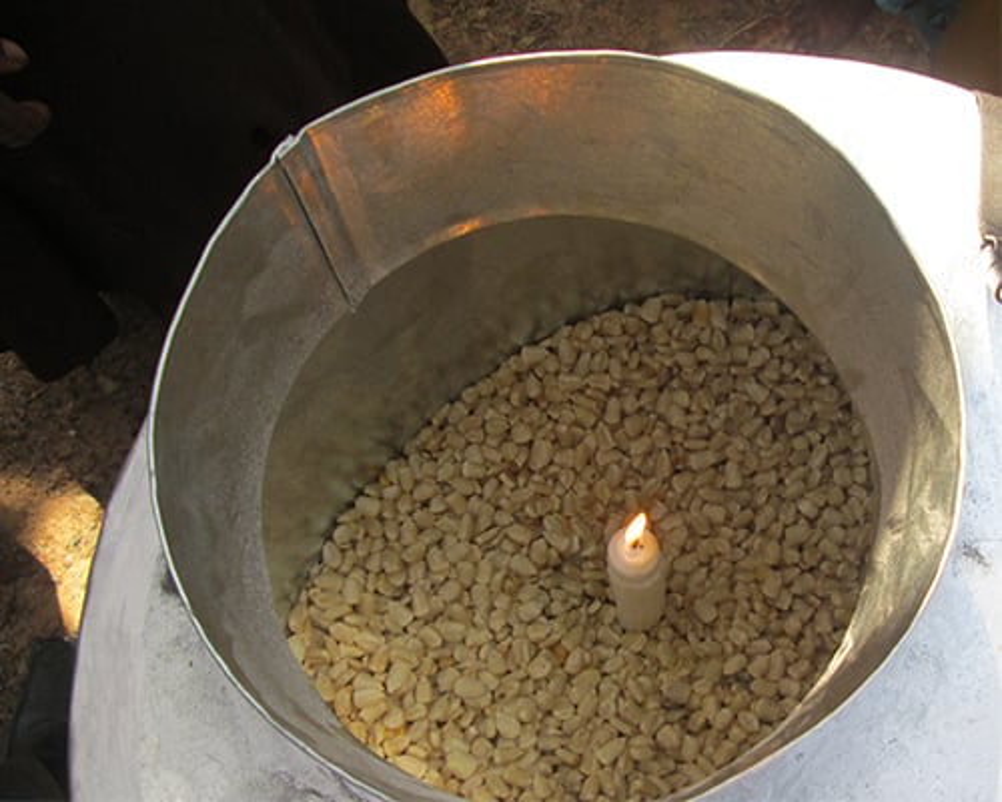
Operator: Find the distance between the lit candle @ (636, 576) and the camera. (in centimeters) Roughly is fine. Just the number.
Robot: 72
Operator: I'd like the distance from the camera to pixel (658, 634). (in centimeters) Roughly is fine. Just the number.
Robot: 78
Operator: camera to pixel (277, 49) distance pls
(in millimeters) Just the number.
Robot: 861
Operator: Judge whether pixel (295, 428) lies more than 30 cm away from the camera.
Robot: Yep
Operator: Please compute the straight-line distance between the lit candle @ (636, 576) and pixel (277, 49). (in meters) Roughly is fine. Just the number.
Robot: 0.31
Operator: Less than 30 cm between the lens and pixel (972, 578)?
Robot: Nope
